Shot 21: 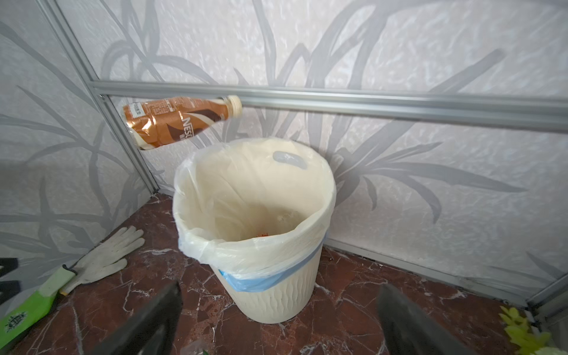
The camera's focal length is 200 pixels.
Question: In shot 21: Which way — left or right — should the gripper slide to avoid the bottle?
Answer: right

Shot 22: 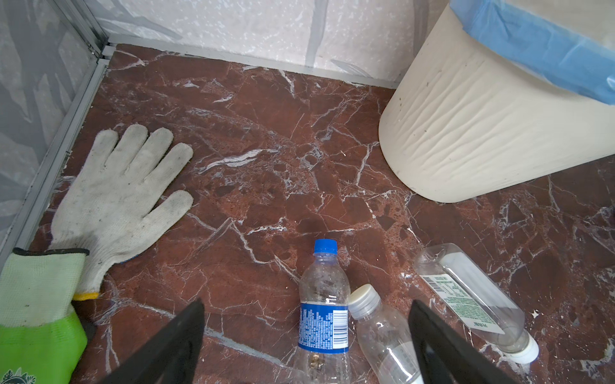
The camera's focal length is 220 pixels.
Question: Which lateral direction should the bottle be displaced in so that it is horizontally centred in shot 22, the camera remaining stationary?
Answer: left

